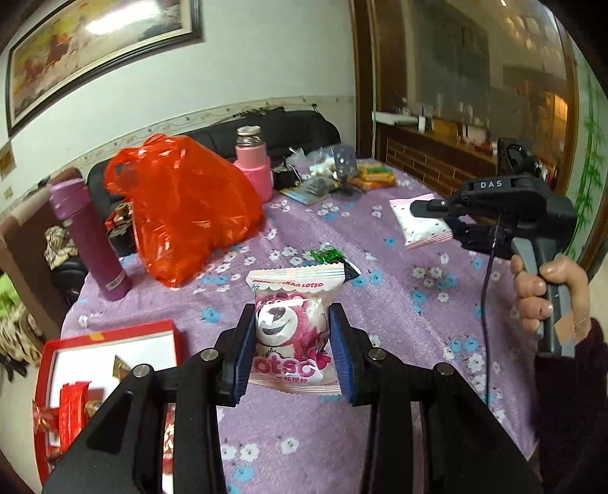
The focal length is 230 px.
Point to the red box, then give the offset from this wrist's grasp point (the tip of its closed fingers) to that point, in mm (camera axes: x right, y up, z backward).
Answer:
(115, 334), offset (-241, -81, -107)

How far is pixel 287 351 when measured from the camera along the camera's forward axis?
0.316 feet

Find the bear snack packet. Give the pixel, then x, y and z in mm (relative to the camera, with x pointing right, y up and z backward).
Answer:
[293,327], at (0, -34, -99)

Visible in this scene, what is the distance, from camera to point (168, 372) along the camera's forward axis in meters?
0.068

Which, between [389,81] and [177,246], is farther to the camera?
[389,81]

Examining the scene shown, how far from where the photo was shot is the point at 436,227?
0.695 feet

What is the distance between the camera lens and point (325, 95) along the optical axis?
1.567 meters

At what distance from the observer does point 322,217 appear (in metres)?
0.475

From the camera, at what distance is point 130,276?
1.196 feet

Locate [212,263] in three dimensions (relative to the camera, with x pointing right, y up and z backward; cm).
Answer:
(-13.6, -2.4, -38.7)

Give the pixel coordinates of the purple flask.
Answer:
[89, 235]

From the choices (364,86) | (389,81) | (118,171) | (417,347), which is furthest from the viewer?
(364,86)

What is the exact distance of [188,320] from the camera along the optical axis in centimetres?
29.1

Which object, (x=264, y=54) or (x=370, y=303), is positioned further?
(x=264, y=54)

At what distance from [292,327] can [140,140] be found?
5.949 feet

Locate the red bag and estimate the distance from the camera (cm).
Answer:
(182, 212), 33.3 cm

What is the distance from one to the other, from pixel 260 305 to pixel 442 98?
5.333 ft

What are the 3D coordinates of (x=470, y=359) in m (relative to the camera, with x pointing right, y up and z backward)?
(0.221, -0.136, -0.204)

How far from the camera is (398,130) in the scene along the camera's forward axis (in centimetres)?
116.2

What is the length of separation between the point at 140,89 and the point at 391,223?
1762mm

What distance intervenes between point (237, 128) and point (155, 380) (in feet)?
5.267
